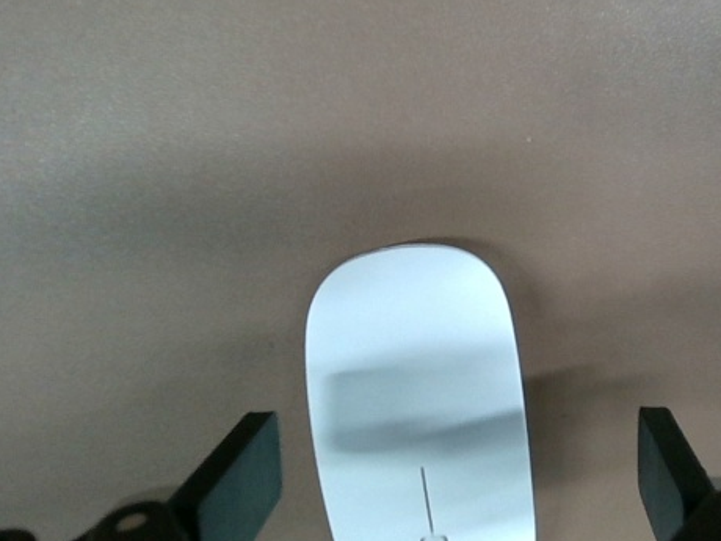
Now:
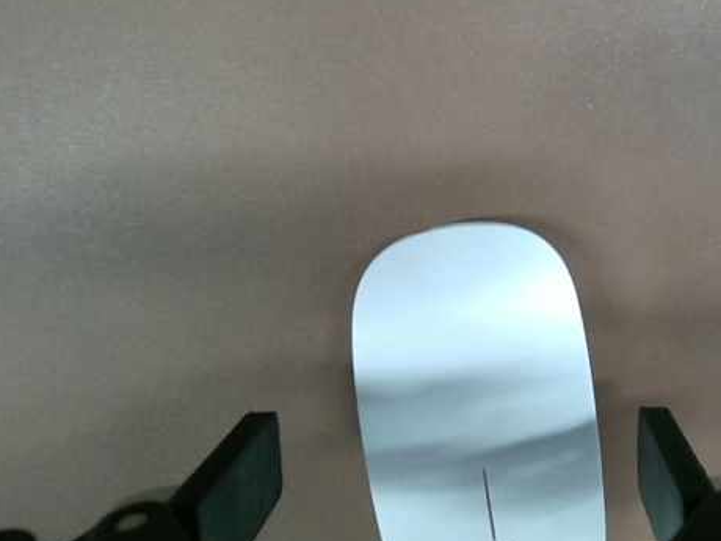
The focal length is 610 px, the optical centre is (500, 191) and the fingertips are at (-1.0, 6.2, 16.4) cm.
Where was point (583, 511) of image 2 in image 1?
[512, 501]
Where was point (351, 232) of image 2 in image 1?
[310, 250]
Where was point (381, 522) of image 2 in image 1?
[329, 508]
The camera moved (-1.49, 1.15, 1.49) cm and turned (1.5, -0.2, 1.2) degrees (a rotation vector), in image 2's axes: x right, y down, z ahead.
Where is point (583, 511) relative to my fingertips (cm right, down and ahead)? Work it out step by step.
Match in image 1: (512, 501)
Lens distortion: small
Corrected for the turn = (512, 501) rotated by (-1.5, 0.2, -1.2) degrees = (521, 521)
Disparity in x = 521 - 583 = -62 px
Pixels from centre = 521 - 500 = 21 px
Depth = (focal length * move right - pixels from centre * move ahead) / disparity = (610 * (-1.49) - 21 * 1.49) / (-62) = (-908.9 - 31.29) / (-62) = -940.19 / (-62) = 15.2 cm
Right of the camera = (x - centre x) * depth / focal length = (583 - 500) * 15.2 / 610 = 2.1 cm
Down from the camera = (y - centre y) * depth / focal length = (511 - 191) * 15.2 / 610 = 8.0 cm
Offset = (right, down, depth) - fingertips = (2.1, 8.0, 15.2) - (-1.0, 6.2, 16.4) = (3.1, 1.8, -1.2) cm
Would the fingertips close on that exact spot? maybe
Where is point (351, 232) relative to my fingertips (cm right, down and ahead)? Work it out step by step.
Match in image 1: (310, 250)
Lens distortion: small
Corrected for the turn = (310, 250) rotated by (-1.5, 0.2, -1.2) degrees = (313, 270)
Disparity in x = 313 - 351 = -38 px
Pixels from centre = 313 - 500 = -187 px
Depth = (focal length * move right - pixels from centre * move ahead) / disparity = (610 * (-1.49) - (-187) * 1.49) / (-38) = (-908.9 - (-278.63)) / (-38) = -630.27 / (-38) = 16.6 cm
Right of the camera = (x - centre x) * depth / focal length = (351 - 500) * 16.6 / 610 = -4.1 cm
Down from the camera = (y - centre y) * depth / focal length = (232 - 191) * 16.6 / 610 = 1.1 cm
Offset = (right, down, depth) - fingertips = (-4.1, 1.1, 16.6) - (-1.0, 6.2, 16.4) = (-3.1, -5.1, 0.2) cm
Would the fingertips close on that exact spot? no
